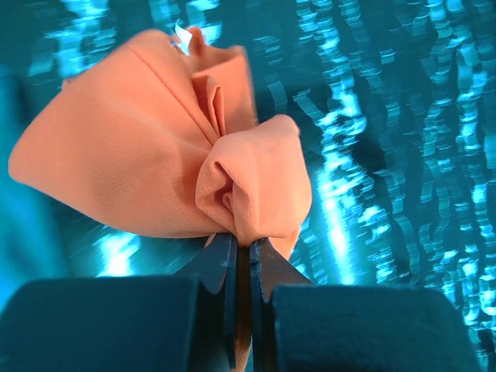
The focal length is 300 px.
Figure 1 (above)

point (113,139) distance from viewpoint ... 14.2 cm
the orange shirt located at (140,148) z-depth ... 14.3 cm
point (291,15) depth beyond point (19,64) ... 7.4 cm
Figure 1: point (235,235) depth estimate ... 12.5 cm
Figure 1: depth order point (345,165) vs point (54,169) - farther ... Point (345,165)
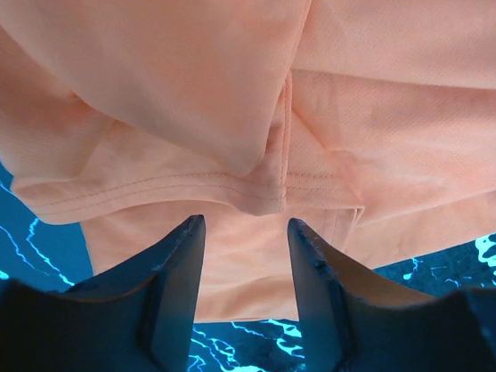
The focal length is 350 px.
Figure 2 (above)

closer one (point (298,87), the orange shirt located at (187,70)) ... The orange shirt located at (187,70)
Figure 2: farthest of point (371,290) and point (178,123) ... Point (178,123)
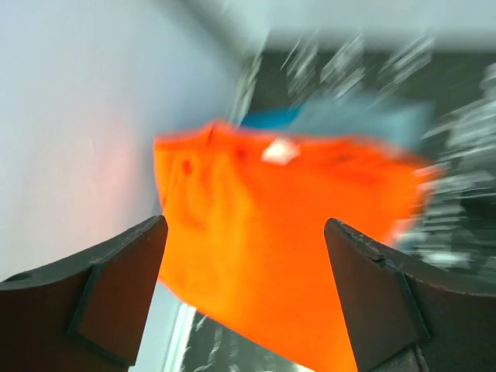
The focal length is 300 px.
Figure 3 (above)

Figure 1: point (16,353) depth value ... 2.9 cm
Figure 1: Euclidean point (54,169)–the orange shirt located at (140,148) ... 4.2 cm
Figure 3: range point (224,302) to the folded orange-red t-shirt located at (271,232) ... 7.8 cm
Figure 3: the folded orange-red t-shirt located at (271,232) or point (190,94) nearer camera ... The folded orange-red t-shirt located at (271,232)
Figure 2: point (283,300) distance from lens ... 24.2 cm
